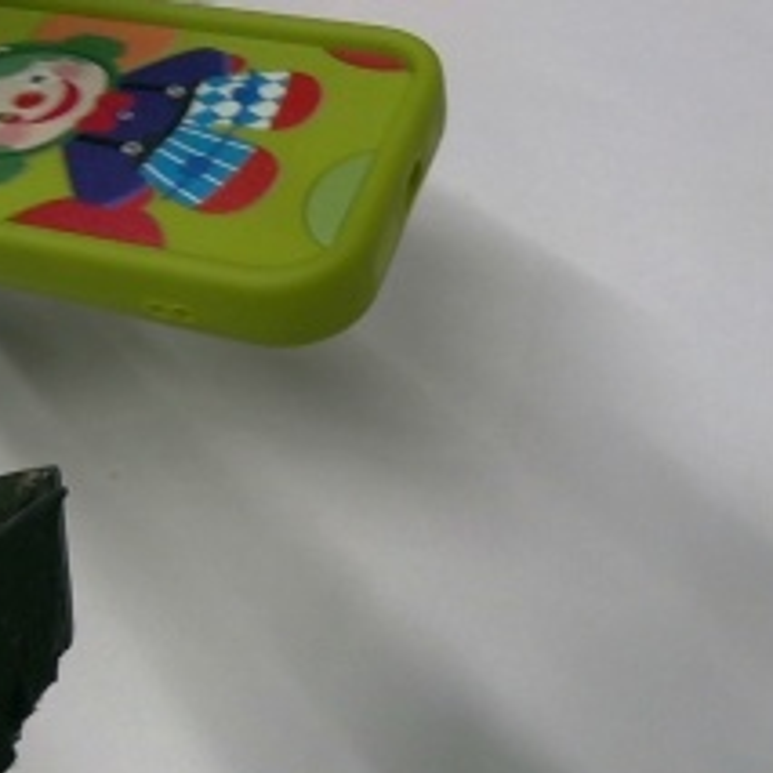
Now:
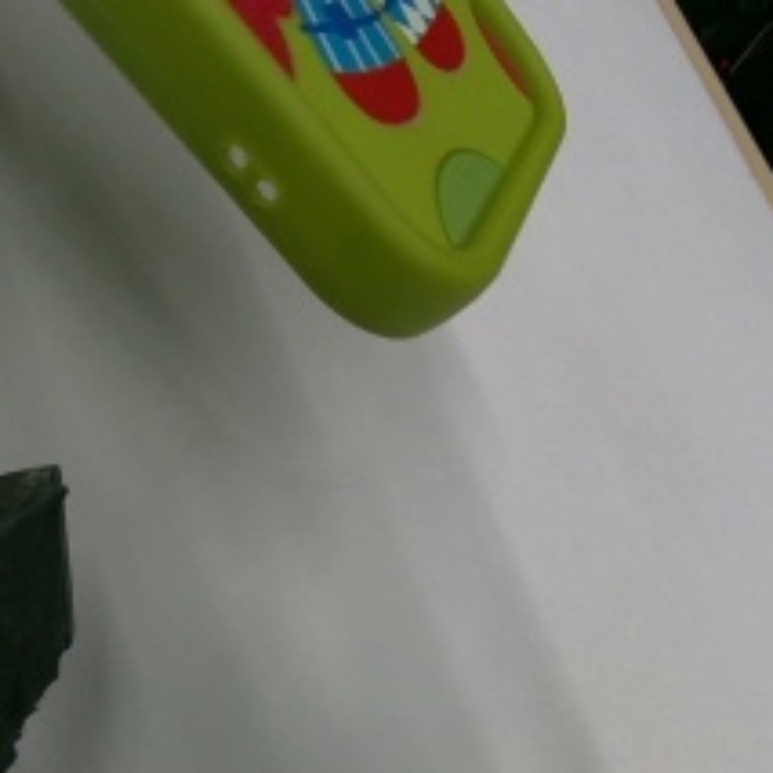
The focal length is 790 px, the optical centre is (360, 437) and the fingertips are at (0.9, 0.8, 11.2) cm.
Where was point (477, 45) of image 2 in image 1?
[337, 74]
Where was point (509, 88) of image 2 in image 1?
[379, 79]
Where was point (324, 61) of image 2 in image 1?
[187, 205]
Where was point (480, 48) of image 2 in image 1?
[342, 73]
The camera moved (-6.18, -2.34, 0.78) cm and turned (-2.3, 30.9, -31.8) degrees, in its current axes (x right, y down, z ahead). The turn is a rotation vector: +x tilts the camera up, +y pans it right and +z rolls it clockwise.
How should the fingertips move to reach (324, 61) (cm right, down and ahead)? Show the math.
Same point in image 1: (187, 205)
Lens distortion: small
Without the rotation = (187, 205) rotated by (2.3, -30.9, 31.8) degrees = (-127, -104)
Disparity in x = -127 - 324 = -451 px
Pixels from centre = -127 - 360 = -487 px
Depth = (focal length * move right - pixels from centre * move ahead) / disparity = (790 * (-6.18) - (-487) * 0.78) / (-451) = (-4882.2 - (-379.86)) / (-451) = -4502.34 / (-451) = 10.0 cm
Right of the camera = (x - centre x) * depth / focal length = (324 - 360) * 10.0 / 790 = -0.5 cm
Down from the camera = (y - centre y) * depth / focal length = (61 - 437) * 10.0 / 790 = -4.8 cm
From the fingertips = (right, down, depth) - fingertips = (-0.5, -4.8, 10.0) - (0.9, 0.8, 11.2) = (-1.4, -5.6, -1.2) cm
Between the fingers? no
